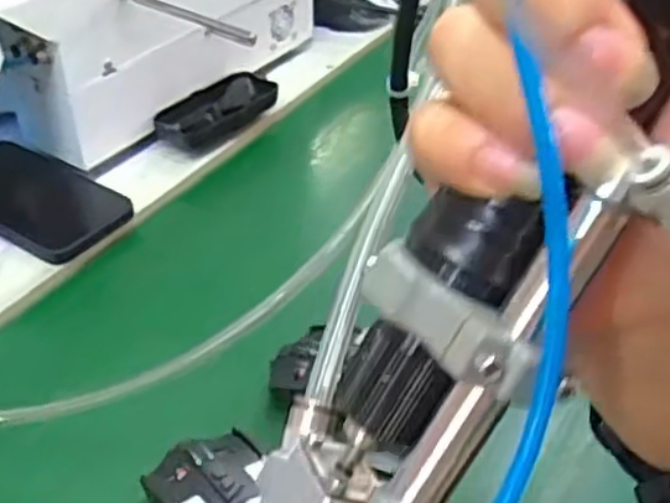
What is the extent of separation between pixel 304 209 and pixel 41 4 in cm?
39.6

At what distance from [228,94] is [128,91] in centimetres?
9.2

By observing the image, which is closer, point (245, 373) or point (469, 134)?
point (469, 134)

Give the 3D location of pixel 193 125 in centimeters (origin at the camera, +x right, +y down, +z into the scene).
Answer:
(-11.4, -10.2, 66.4)

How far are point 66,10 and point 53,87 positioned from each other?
0.07 m

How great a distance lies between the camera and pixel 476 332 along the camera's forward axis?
0.576 feet

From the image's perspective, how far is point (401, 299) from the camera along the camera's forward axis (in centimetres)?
18.7

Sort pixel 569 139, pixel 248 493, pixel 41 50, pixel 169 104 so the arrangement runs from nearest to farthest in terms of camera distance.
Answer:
1. pixel 569 139
2. pixel 248 493
3. pixel 41 50
4. pixel 169 104

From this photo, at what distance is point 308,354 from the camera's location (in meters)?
0.47

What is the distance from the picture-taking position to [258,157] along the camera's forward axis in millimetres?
802

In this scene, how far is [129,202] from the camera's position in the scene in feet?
1.97

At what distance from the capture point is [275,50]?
2.545ft

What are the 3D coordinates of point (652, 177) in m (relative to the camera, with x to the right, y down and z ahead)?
(0.055, -0.013, 0.146)

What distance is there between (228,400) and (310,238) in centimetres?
35.8

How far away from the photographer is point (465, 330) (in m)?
0.18

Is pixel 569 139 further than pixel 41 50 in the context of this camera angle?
No

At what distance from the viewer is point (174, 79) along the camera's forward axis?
0.66 metres

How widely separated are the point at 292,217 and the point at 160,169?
0.24 meters

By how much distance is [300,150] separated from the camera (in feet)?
2.72

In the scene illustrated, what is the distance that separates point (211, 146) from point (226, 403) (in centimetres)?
22.2

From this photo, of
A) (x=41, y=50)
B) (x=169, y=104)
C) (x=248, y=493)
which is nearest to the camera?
(x=248, y=493)

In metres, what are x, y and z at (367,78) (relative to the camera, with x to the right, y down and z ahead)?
(0.031, -0.168, 0.803)

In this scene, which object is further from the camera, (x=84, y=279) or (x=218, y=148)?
(x=218, y=148)
